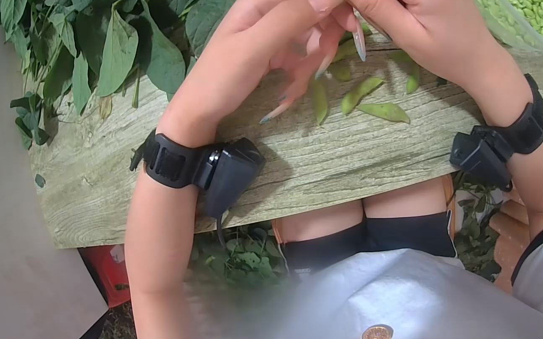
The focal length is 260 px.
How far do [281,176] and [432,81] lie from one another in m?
0.163

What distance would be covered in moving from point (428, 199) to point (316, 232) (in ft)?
0.759

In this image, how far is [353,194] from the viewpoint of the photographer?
0.729 feet

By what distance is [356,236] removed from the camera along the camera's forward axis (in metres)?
0.463

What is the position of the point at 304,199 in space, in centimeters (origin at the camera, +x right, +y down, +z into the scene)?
(3.0, 2.8, 23.4)

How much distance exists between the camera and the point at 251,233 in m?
0.870

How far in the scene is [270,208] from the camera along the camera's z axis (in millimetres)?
242

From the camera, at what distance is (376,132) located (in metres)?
0.208

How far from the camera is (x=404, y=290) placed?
23.9 centimetres

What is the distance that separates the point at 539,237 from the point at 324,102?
0.272m

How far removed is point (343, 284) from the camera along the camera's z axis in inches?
12.53

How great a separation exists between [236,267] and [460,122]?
917 mm

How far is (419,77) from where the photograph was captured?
0.188m

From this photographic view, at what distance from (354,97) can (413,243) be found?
41.1 centimetres

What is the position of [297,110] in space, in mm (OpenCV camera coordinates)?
(22, -51, 218)

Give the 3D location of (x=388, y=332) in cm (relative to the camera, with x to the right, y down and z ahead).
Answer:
(10.9, 17.0, 20.5)

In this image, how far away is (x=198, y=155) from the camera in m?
0.196
